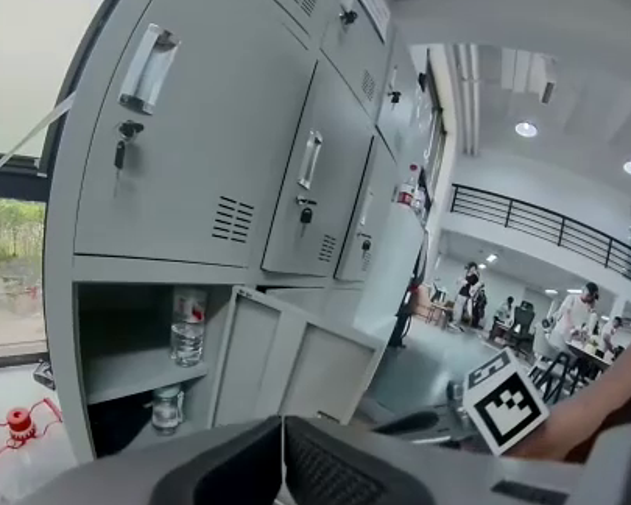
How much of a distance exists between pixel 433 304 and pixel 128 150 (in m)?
4.96

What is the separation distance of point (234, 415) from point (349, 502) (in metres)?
0.44

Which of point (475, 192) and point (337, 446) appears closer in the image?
point (337, 446)

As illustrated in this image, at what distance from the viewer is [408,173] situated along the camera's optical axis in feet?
3.48

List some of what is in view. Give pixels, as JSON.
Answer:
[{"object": "water bottle", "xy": [189, 328]}]

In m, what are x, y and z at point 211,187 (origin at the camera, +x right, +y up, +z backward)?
(-0.140, 0.093, -0.304)

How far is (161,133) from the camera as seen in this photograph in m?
0.23

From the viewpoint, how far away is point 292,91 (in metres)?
0.38

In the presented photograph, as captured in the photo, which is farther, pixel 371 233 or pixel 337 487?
pixel 371 233

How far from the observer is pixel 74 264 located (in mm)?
173

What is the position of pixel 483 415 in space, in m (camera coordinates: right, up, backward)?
(0.162, -0.139, -0.164)

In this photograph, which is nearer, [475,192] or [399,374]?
[399,374]

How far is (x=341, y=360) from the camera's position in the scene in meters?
0.33

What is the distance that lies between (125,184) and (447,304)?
17.626ft

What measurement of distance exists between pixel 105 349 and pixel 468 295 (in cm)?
553.4

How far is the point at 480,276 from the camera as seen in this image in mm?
4706

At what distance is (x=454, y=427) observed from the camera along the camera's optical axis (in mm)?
190

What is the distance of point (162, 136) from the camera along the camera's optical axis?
0.767 feet
